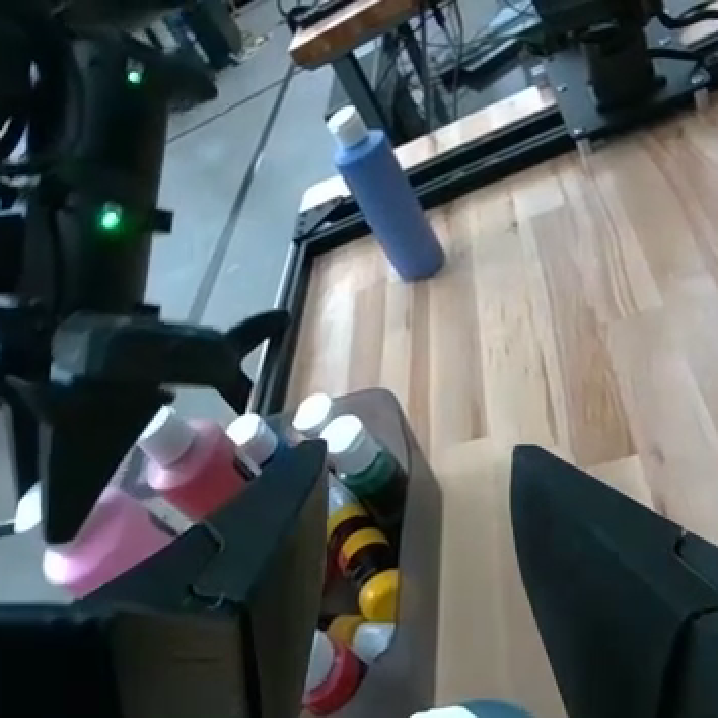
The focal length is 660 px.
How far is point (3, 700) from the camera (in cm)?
3.6
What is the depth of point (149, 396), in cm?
26.8
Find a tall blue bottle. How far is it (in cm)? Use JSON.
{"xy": [366, 161], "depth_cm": 54.8}
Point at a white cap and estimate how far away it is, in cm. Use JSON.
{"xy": [167, 437], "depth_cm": 35.2}
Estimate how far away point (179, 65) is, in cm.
28.1
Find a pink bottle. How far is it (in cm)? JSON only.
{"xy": [199, 475], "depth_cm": 35.1}
